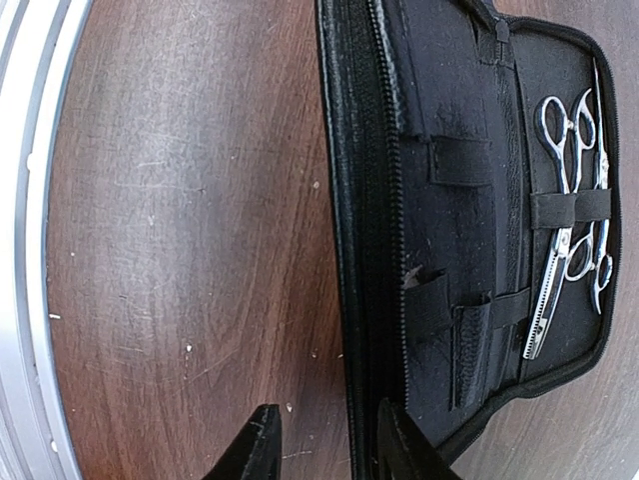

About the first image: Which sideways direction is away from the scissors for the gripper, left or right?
Left
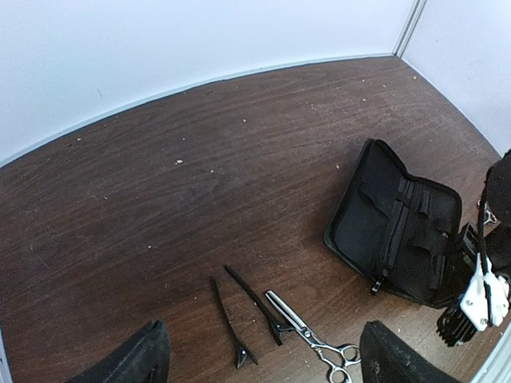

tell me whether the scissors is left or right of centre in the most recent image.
Right
